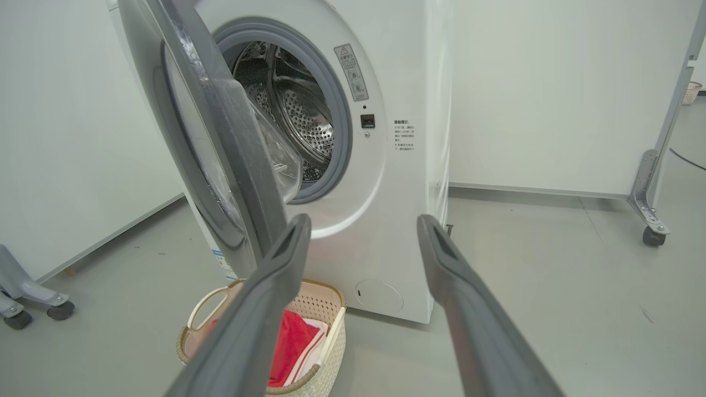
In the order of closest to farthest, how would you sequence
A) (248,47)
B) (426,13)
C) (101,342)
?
(426,13) → (248,47) → (101,342)

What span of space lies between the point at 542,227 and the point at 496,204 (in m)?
0.189

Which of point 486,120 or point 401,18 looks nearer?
point 401,18

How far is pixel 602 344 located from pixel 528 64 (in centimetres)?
72.9

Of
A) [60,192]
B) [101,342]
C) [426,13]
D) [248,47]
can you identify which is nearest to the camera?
[426,13]

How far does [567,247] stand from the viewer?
0.752 meters

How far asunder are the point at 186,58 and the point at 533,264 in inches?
33.27

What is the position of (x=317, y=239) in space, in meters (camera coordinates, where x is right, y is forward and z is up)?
(-0.075, 0.556, -0.085)

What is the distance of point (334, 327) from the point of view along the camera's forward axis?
1.453 feet

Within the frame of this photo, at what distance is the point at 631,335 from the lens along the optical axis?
495mm

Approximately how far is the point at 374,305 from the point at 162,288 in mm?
693

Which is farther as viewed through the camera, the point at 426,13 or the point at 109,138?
the point at 109,138

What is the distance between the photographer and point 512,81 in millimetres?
817

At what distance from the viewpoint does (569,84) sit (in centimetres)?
76.4

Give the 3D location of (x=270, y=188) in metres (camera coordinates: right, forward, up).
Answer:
(-0.076, 0.248, 0.009)

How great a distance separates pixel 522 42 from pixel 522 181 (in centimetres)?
42.4

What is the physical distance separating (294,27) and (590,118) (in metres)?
0.858

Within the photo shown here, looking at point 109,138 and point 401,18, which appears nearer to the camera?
point 401,18

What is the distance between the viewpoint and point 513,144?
891mm

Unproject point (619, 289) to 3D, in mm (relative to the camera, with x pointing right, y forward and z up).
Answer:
(627, 597, -212)

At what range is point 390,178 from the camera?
44.1cm

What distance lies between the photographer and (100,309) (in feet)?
2.482

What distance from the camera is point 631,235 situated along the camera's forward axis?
29.50 inches
